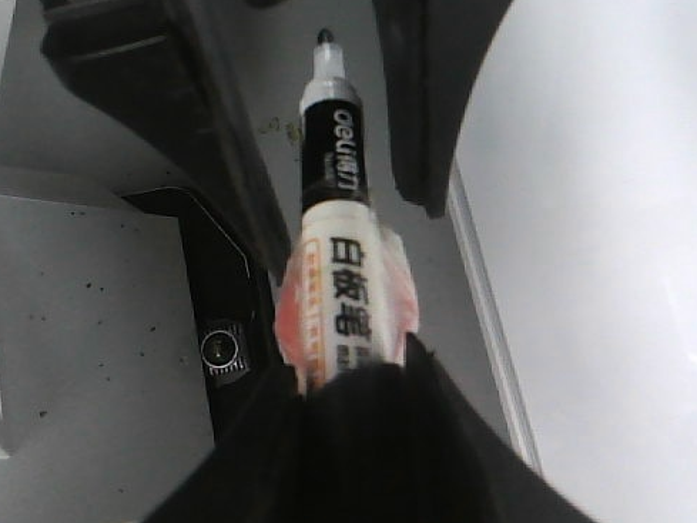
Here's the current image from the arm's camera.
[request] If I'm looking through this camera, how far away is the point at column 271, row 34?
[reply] 120.4 cm
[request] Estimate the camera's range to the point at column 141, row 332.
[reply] 79.4 cm
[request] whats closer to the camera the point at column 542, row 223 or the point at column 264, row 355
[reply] The point at column 542, row 223
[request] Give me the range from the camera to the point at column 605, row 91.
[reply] 36.8 cm
